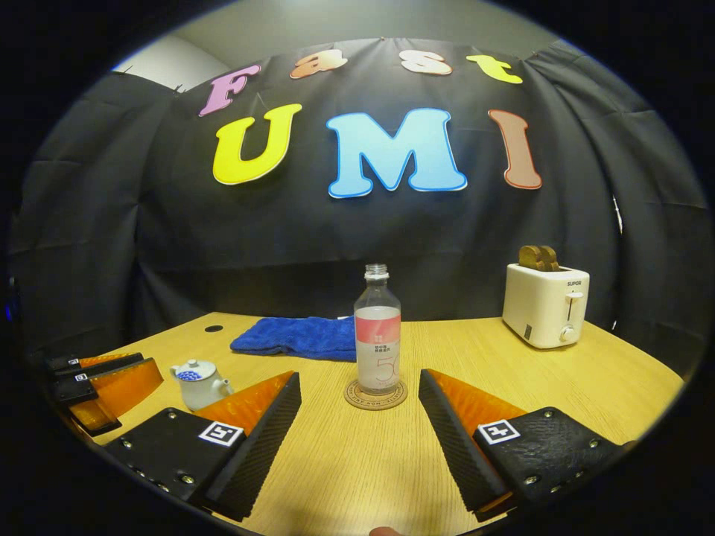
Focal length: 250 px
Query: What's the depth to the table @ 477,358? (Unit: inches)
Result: approx. 14.3 inches
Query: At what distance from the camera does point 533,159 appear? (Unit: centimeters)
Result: approx. 48.3 centimeters
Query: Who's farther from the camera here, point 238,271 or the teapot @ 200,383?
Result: point 238,271
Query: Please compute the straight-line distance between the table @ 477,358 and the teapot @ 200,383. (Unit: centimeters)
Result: approx. 43.5 centimeters
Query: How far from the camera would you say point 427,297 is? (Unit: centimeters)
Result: approx. 59.0 centimeters
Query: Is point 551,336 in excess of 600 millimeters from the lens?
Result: no
